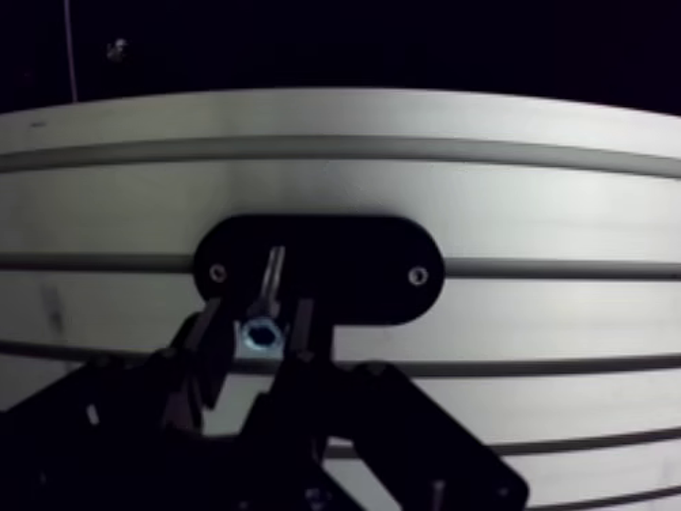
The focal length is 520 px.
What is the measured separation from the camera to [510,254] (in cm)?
21.7

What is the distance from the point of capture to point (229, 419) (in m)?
0.25

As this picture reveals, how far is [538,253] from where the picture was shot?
0.709 ft

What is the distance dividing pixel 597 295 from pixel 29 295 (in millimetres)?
279

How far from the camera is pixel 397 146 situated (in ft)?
0.69

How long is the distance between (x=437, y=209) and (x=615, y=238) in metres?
0.09

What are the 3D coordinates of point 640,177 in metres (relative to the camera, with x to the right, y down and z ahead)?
(0.133, -0.036, 0.203)

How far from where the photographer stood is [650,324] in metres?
0.22

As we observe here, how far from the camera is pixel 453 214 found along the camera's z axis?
213mm

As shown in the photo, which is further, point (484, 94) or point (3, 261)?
point (3, 261)

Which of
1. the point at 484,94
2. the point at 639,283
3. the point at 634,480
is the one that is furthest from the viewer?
the point at 634,480

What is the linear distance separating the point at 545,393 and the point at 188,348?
0.589ft

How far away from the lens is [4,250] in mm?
226

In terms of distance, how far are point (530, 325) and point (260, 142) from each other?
145mm

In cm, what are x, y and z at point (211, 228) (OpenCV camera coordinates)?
(-5.5, -1.1, 21.8)

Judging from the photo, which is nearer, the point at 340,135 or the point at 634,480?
the point at 340,135

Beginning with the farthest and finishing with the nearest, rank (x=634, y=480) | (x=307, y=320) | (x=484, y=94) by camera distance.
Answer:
(x=634, y=480) → (x=484, y=94) → (x=307, y=320)

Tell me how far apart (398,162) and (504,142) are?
45 mm

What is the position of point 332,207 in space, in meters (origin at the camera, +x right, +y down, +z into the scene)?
(-0.003, -0.020, 0.214)

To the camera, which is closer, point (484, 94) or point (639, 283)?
point (484, 94)

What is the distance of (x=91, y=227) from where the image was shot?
0.723 feet

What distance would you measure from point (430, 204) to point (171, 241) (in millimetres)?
112

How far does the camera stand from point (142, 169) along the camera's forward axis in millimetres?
212
